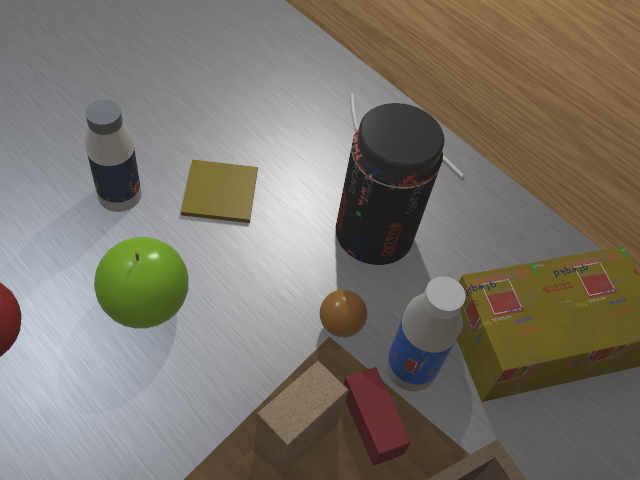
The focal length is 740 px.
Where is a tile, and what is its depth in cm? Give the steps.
Position in the image: (220, 191)
Edges: (186, 187), (253, 195)
Apparent size = √((253 - 186)² + (195 - 187)²) = 67 px
Physical size ≈ 6.8 cm
Distance from the camera = focal length × physical size / apparent size = 740 × 6.8 / 67 = 75.1 cm
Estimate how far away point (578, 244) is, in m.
0.759
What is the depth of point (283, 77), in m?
0.855
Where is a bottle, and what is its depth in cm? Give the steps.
Position in the image: (426, 335)
Edges: (401, 320), (452, 346)
Apparent size = √((452 - 401)² + (346 - 320)²) = 57 px
Physical size ≈ 4.5 cm
Distance from the camera = focal length × physical size / apparent size = 740 × 4.5 / 57 = 58.4 cm
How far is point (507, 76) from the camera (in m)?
0.896
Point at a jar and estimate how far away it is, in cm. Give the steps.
Position in the image: (388, 182)
Edges: (347, 169), (428, 198)
Apparent size = √((428 - 347)² + (198 - 169)²) = 86 px
Physical size ≈ 7.5 cm
Distance from the camera = focal length × physical size / apparent size = 740 × 7.5 / 86 = 64.5 cm
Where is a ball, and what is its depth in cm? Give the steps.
Position in the image: (343, 313)
Edges: (344, 289), (344, 336)
Apparent size = 336 - 289 = 47 px
Physical size ≈ 4.1 cm
Distance from the camera = focal length × physical size / apparent size = 740 × 4.1 / 47 = 64.6 cm
